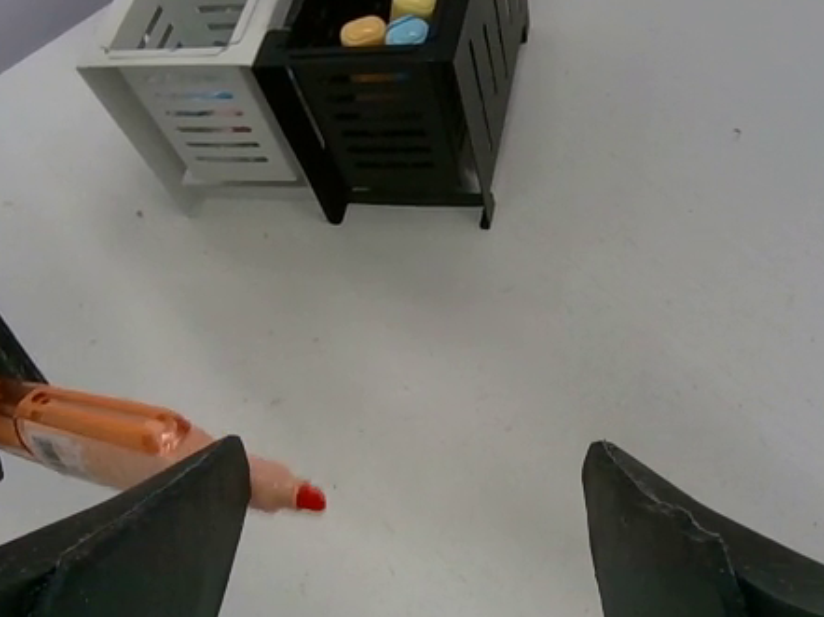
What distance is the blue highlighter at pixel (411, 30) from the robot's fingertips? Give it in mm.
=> 280
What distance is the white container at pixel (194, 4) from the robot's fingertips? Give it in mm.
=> 418
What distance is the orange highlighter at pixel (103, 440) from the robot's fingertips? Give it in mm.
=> 67
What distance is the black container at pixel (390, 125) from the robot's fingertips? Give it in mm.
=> 299
